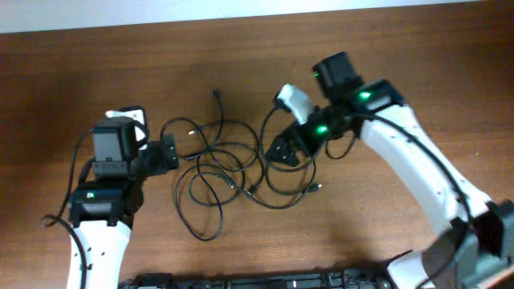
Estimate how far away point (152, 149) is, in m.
0.659
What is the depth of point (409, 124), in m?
0.495
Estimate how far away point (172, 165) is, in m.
0.693
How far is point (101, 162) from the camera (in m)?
0.531
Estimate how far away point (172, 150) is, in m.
0.684
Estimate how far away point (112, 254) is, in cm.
46.3
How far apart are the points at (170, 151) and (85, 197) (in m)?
0.213
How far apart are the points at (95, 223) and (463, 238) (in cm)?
44.3
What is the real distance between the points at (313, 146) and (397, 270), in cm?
26.6
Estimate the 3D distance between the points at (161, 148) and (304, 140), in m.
0.258
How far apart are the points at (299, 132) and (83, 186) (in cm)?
35.8
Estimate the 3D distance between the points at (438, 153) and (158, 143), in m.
0.450
